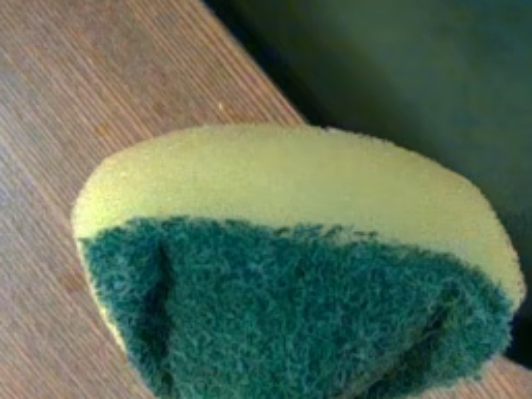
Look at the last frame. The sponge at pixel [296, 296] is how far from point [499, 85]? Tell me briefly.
~0.192 metres
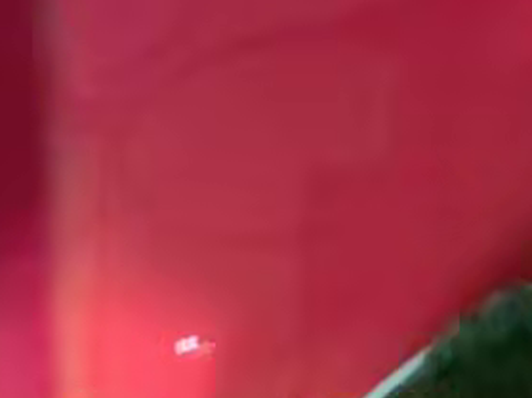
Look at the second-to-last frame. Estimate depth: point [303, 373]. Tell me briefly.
0.073 metres.
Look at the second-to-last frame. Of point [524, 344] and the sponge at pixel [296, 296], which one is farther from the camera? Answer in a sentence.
The more distant is point [524, 344].
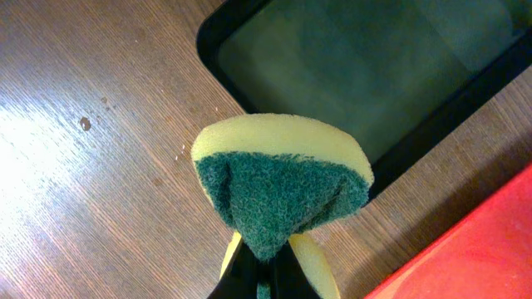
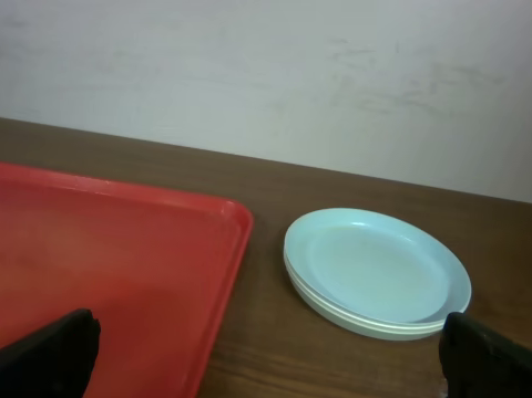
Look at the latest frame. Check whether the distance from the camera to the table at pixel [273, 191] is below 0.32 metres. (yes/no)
no
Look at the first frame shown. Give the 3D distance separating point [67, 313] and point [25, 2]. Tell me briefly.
About 0.119 metres apart.
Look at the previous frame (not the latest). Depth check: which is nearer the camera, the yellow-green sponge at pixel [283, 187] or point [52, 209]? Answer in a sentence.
The yellow-green sponge at pixel [283, 187] is the nearer one.
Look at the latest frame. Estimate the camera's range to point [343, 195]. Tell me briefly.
Looks like 0.542 metres.
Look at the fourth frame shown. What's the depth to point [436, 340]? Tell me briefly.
Looks like 0.316 metres.
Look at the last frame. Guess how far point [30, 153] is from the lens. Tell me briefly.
0.556 metres from the camera.
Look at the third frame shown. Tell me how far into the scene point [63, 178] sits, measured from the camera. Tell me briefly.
0.251 metres or so.
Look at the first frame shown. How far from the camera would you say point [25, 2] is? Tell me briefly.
0.253 metres, roughly.
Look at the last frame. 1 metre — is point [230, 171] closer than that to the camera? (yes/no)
yes
